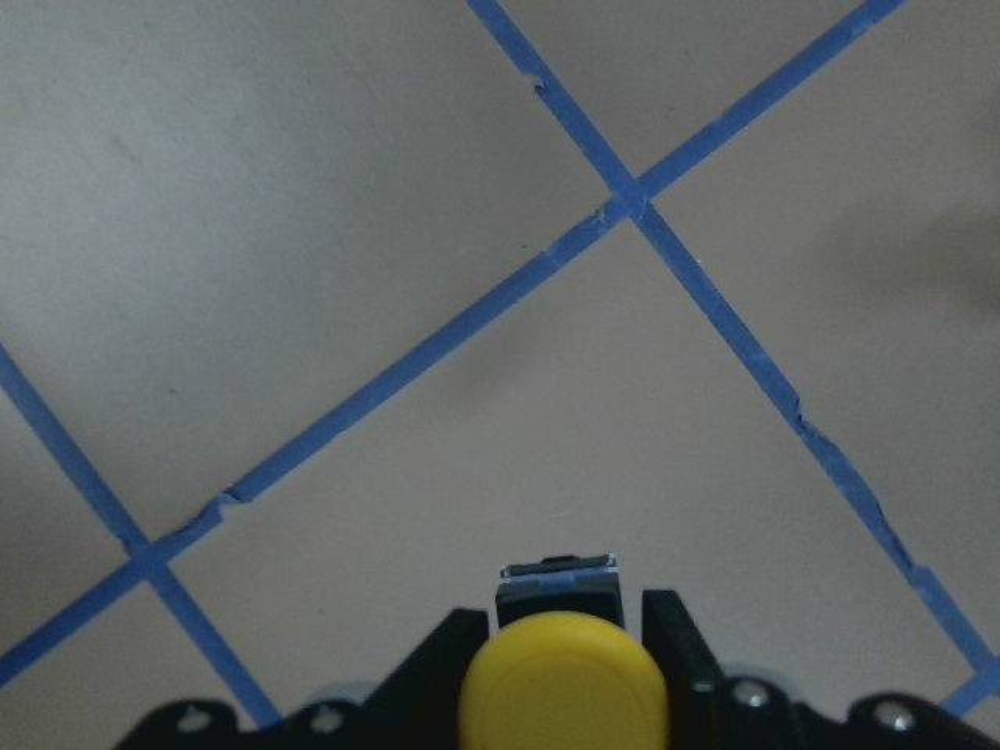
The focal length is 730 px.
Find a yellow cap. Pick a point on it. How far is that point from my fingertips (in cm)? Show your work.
Where the fingertips would meet: at (557, 638), depth ≈ 16.0 cm
Yellow cap: at (560, 680), depth ≈ 13.0 cm
Forward = object depth − fingertip depth = 13.0 − 16.0 = -3.0 cm
Right of the fingertips ≈ -0.2 cm
Down from the fingertips ≈ -0.3 cm
Straight-line distance = √(forward² + right² + down²) = √((-3.0)² + (-0.2)² + (-0.3)²) = 3.0 cm
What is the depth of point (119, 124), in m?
0.29
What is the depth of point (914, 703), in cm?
10.5
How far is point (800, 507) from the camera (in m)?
0.29
